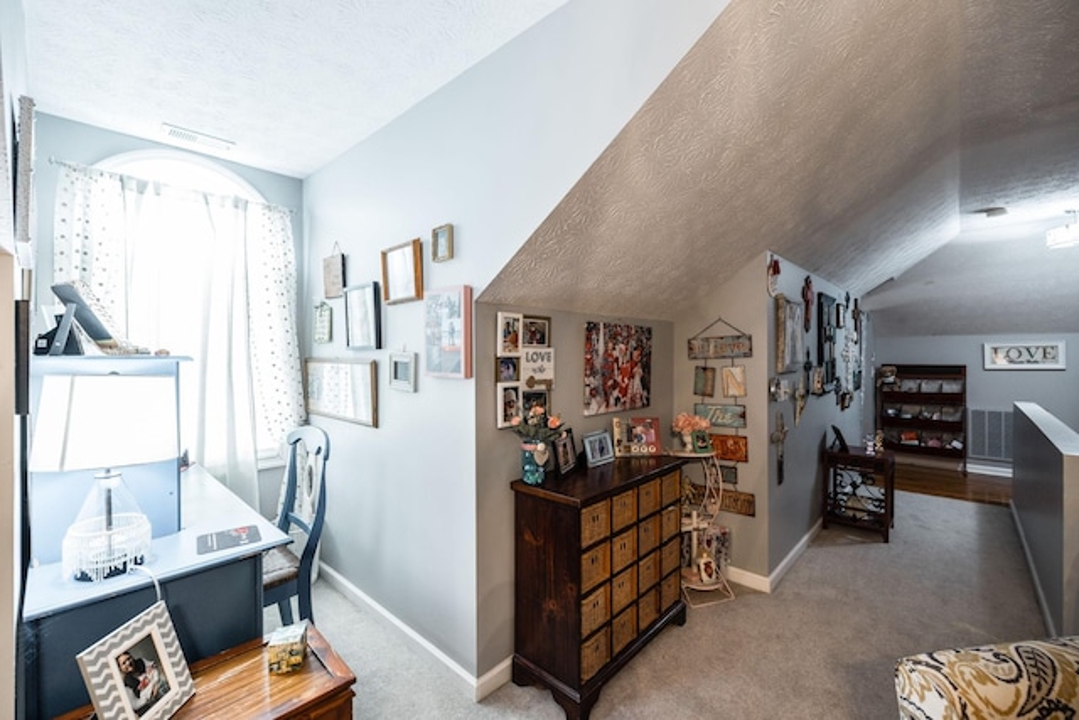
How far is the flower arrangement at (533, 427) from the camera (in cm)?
201.4
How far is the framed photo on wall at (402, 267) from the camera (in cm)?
227.1
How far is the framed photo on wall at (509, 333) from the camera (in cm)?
202.3
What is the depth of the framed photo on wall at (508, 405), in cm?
201.8
